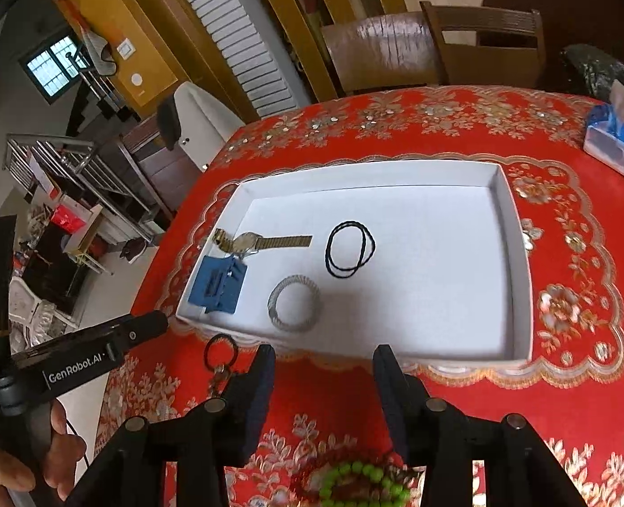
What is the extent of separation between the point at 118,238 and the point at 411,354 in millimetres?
3076

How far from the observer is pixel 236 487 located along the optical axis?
175 millimetres

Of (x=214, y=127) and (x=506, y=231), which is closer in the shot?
(x=506, y=231)

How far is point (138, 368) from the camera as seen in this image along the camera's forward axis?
303mm

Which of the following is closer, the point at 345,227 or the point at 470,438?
the point at 470,438

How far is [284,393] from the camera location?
0.22 meters

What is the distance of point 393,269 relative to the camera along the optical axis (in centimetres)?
24.7

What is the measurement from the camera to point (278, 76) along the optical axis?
0.93 metres

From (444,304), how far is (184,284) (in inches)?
12.84

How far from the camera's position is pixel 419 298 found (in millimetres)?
222

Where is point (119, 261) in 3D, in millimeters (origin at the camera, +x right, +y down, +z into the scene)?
(-1899, 29, 2250)

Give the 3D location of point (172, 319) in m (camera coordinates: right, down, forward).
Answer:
(-0.187, 0.083, 0.327)

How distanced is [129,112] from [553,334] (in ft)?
12.91

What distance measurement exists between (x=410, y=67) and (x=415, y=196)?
0.73 m

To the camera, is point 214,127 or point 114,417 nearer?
point 114,417

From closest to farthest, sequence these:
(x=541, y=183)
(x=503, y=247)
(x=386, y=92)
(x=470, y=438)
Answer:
(x=470, y=438) → (x=503, y=247) → (x=541, y=183) → (x=386, y=92)

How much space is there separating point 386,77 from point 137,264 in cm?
224.4

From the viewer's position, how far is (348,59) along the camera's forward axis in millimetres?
771

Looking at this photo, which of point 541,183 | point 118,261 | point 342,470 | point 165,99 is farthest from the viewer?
point 118,261

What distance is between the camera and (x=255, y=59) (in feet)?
2.84

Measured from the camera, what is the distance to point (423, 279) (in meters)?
0.23

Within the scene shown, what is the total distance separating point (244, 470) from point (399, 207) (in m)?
0.31

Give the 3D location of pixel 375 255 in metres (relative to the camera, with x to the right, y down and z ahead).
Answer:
(0.061, 0.001, 0.264)
